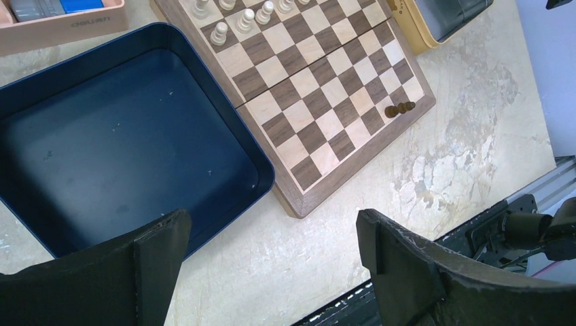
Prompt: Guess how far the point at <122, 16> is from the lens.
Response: 270 mm

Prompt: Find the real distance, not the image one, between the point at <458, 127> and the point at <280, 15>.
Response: 353 mm

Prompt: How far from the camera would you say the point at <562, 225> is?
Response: 408 mm

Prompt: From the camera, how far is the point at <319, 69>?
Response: 356 mm

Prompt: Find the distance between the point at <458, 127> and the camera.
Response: 496 mm

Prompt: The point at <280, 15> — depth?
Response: 340 mm

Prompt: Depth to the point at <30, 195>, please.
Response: 252 mm

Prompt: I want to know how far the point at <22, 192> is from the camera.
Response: 248 mm

